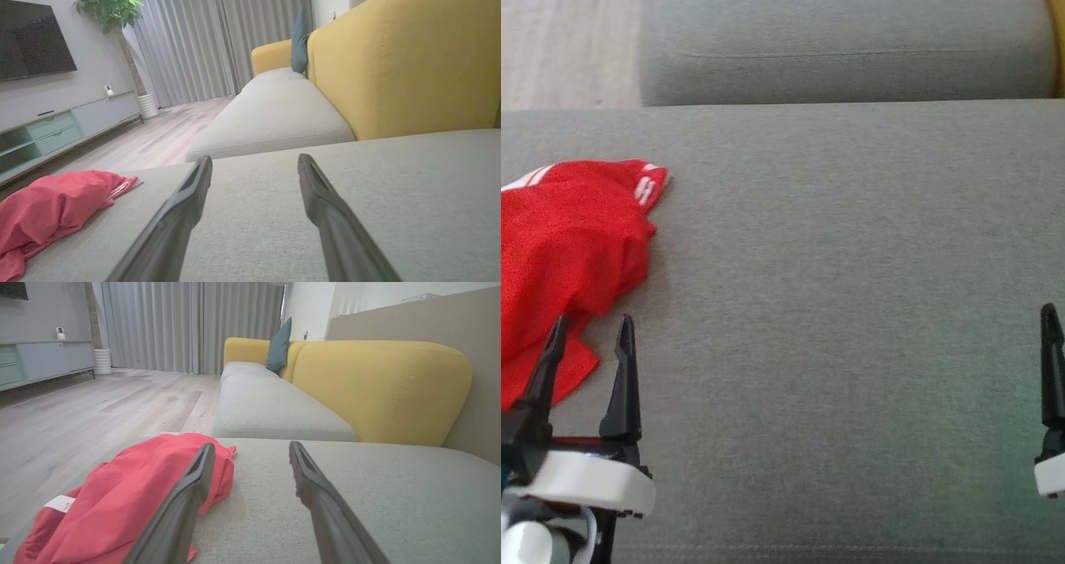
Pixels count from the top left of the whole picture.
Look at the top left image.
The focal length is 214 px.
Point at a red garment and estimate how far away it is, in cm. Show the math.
Pixel: (39, 214)
Edges: (22, 188), (61, 237)
Size in the image = sqrt((61 - 22)**2 + (237 - 188)**2) = 63 px
Physical size ~ 9.6 cm
Depth = focal length * physical size / size in the image = 214 * 9.6 / 63 = 32.6 cm
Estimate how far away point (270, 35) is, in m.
3.447
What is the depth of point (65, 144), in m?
2.020
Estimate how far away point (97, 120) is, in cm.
239.3
